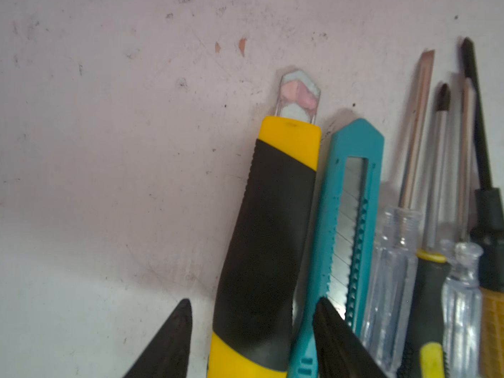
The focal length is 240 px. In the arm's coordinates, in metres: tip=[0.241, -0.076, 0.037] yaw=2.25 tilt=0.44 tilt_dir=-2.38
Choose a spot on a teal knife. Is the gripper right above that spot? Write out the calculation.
Teal knife: pixel (351, 206)
Spot straight below the gripper: (249, 295)
Error right in the image: about 0.051 m
Error up in the image: about 0.037 m
Image right, in the arm's axes = (cos(yaw), sin(yaw)) = (cos(2.25), sin(2.25)) = (-0.628, 0.778)
Image up, in the arm's axes = (-sin(yaw), cos(yaw)) = (-0.778, -0.628)
Move = error right * image right + error up * image up = 0.051 * (-0.628, 0.778) + 0.037 * (-0.778, -0.628) = (-0.061, 0.016) m
New position = tip + move = (0.241, -0.076) + (-0.061, 0.016) = (0.180, -0.060) m
Length of the move = sqrt((-0.061)^2 + 0.016^2) = 0.063 m
Lined up (within 0.02 m)? 0.063 >= 0.02, so no
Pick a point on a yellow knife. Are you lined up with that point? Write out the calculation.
Yellow knife: pixel (269, 228)
Spot straight below the gripper: (249, 295)
Error right in the image: about 0.010 m
Error up in the image: about 0.029 m
Image right, in the arm's axes = (cos(yaw), sin(yaw)) = (cos(2.25), sin(2.25)) = (-0.628, 0.778)
Image up, in the arm's axes = (-sin(yaw), cos(yaw)) = (-0.778, -0.628)
Move = error right * image right + error up * image up = 0.010 * (-0.628, 0.778) + 0.029 * (-0.778, -0.628) = (-0.029, -0.010) m
New position = tip + move = (0.241, -0.076) + (-0.029, -0.010) = (0.212, -0.086) m
Length of the move = sqrt((-0.029)^2 + (-0.010)^2) = 0.031 m
Lined up (within 0.02 m)? 0.031 >= 0.02, so no
